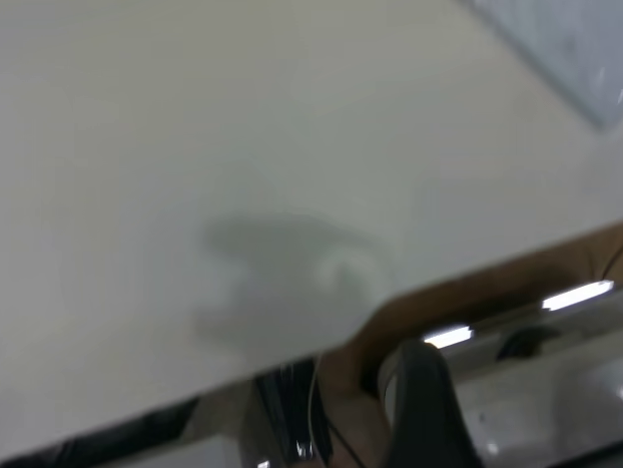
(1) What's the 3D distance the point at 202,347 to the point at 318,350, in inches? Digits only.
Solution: 3.7
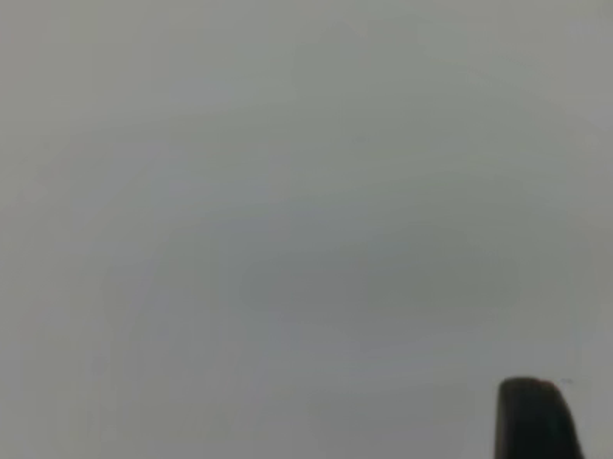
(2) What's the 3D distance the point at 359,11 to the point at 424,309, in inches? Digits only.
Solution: 7.7
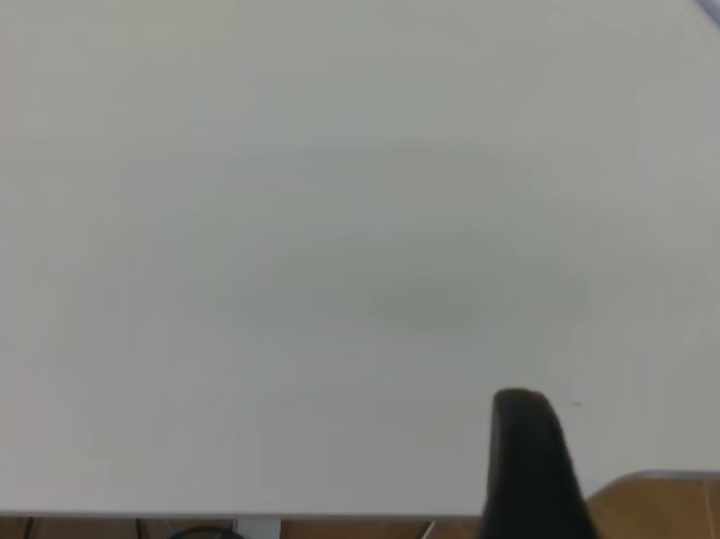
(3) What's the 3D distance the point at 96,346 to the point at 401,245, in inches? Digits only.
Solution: 7.3
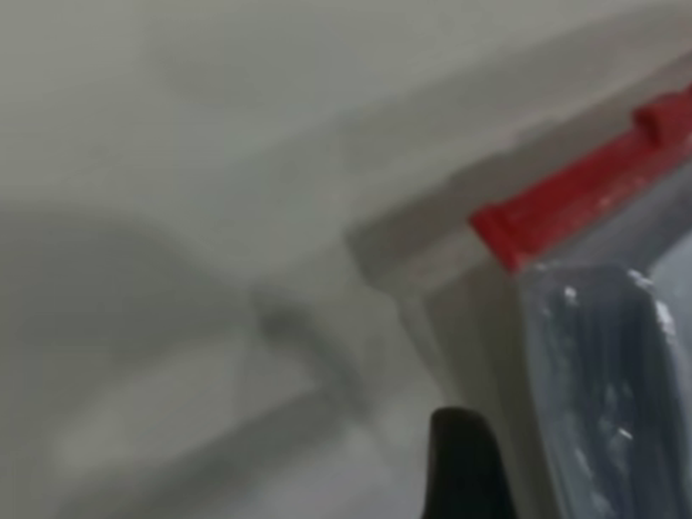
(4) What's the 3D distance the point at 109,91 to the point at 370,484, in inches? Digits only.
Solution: 3.1
